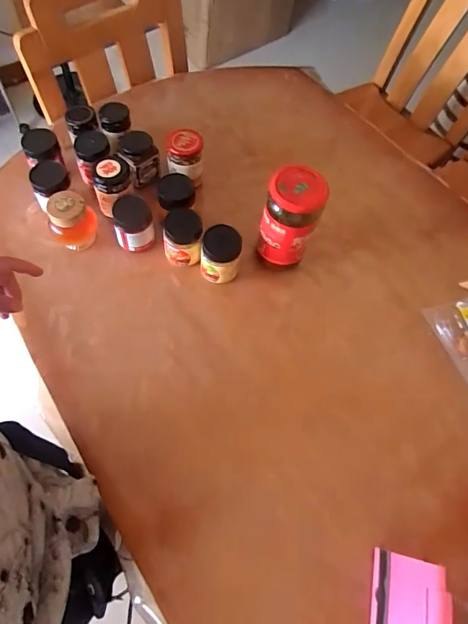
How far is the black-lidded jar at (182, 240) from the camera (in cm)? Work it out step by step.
Edges: (182, 208), (182, 266)
Actual size ≈ 10.2 cm
Size in the image = 266 − 208 = 58 px
Focal length ≈ 400 px
Distance = focal length × actual size ÷ size in the image = 400 × 10.2 ÷ 58 = 70.3 cm
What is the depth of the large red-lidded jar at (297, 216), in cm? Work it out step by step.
Edges: (304, 166), (279, 266)
Actual size ≈ 16.5 cm
Size in the image = √((304 − 279)² + (266 − 166)²) = 103 px
Distance = focal length × actual size ÷ size in the image = 400 × 16.5 ÷ 103 = 64.1 cm
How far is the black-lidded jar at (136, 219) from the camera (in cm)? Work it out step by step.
Edges: (133, 193), (133, 252)
Actual size ≈ 10.4 cm
Size in the image = 252 − 193 = 59 px
Distance = focal length × actual size ÷ size in the image = 400 × 10.4 ÷ 59 = 70.5 cm
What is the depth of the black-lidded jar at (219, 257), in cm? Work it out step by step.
Edges: (221, 223), (221, 284)
Actual size ≈ 10.2 cm
Size in the image = 284 − 223 = 61 px
Distance = focal length × actual size ÷ size in the image = 400 × 10.2 ÷ 61 = 66.9 cm
